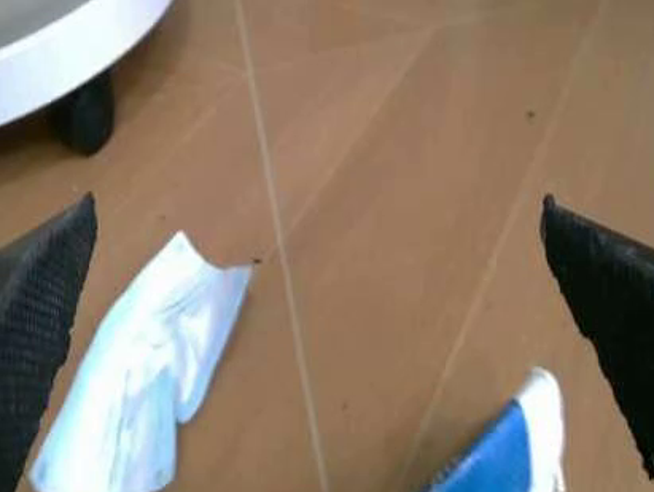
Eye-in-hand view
Query: What distance is point x=400, y=222 from the camera at, in inches? Roughly is fine. Return JSON.
Result: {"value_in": 16}
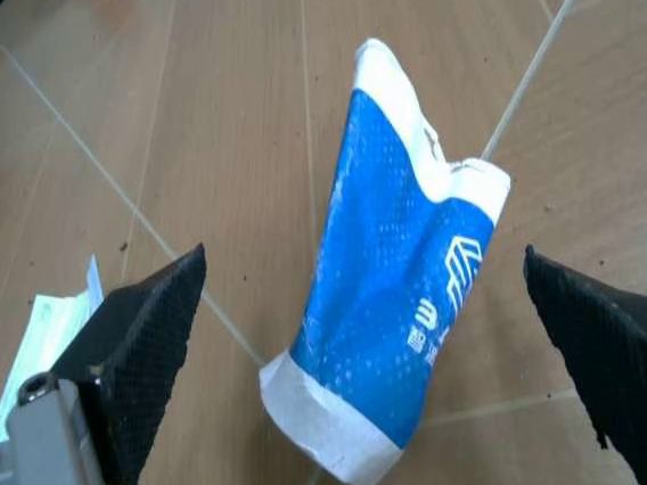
Query: What distance is point x=602, y=347 from the camera at, in inches? Roughly is fine. Return JSON.
Result: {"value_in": 3}
